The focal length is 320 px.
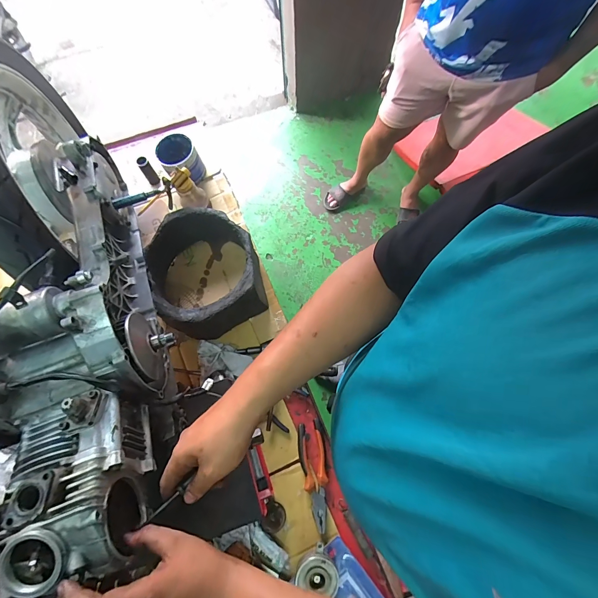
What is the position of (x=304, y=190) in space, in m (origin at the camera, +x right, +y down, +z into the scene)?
(0.027, -0.568, 1.673)

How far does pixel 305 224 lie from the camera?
1.616m

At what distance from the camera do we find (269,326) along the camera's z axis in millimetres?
761

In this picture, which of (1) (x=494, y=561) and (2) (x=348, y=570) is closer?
(1) (x=494, y=561)

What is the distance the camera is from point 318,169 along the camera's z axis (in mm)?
1734

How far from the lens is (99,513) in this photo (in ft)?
1.034

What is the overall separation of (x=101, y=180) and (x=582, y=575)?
72.3 centimetres

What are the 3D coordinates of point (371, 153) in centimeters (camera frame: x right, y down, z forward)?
(30.0, -60.4, 133.4)

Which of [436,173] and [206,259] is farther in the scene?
[436,173]

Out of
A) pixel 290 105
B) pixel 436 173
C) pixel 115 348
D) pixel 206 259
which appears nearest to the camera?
pixel 115 348

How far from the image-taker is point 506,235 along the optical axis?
0.204m

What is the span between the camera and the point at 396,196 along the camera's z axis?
1.673 metres

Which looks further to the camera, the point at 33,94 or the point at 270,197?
the point at 270,197

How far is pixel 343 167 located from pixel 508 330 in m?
1.698

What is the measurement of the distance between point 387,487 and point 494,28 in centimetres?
106.3

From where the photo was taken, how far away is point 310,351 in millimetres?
366

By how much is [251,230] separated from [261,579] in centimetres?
146.6

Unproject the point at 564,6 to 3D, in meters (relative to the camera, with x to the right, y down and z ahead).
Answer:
(0.613, -0.674, 0.739)

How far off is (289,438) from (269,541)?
182 mm

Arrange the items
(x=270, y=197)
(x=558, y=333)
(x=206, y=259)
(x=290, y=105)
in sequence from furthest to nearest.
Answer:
(x=290, y=105)
(x=270, y=197)
(x=206, y=259)
(x=558, y=333)

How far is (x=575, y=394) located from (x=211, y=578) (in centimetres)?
36.8

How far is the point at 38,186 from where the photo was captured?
53.7 cm

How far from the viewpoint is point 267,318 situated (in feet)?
2.496
